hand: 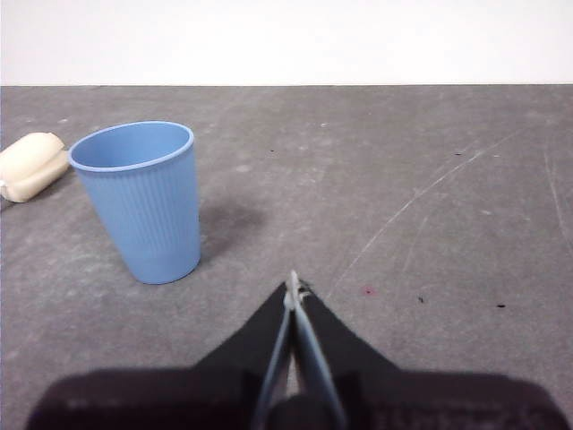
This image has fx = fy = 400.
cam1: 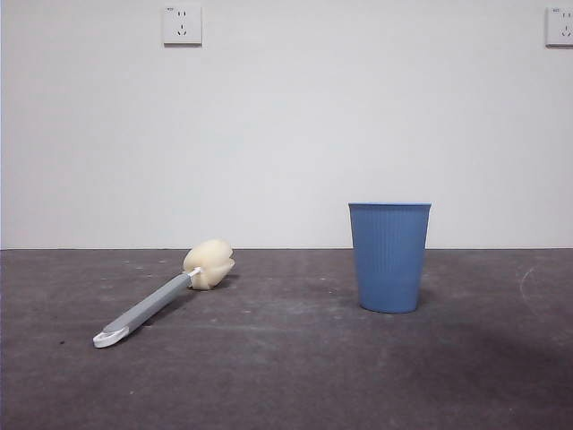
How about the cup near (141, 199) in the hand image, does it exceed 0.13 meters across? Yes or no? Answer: no
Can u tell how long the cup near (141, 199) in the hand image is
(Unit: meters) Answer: approx. 0.120 meters
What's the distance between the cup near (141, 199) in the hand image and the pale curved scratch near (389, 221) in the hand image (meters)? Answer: approx. 0.214 meters
